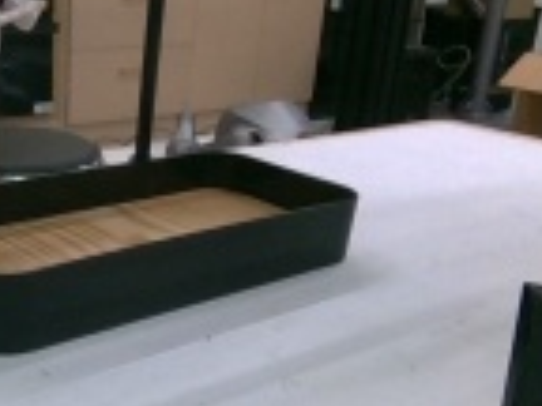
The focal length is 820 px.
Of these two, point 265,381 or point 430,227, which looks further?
point 430,227

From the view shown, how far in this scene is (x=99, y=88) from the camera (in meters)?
3.12

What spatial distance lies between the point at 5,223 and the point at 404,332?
0.582 feet

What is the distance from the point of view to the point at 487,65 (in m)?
3.86

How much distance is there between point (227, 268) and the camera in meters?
0.34

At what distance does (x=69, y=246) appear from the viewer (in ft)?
1.13

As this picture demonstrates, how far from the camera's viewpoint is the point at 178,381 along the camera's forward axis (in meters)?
0.27

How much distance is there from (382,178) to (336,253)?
168mm

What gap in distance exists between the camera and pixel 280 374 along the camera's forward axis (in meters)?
0.28

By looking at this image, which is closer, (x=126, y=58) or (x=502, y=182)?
(x=502, y=182)

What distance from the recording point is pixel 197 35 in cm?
340.4

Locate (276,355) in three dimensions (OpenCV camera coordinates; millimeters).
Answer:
(1, 54, 293)

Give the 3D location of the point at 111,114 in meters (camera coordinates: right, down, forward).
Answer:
(-0.630, -0.348, 3.200)

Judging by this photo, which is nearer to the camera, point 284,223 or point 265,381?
point 265,381

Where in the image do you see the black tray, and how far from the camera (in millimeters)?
(144, 276), 302 millimeters

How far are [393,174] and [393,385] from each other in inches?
11.10

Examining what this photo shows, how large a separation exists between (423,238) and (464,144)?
0.24 metres

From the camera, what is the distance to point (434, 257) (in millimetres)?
411
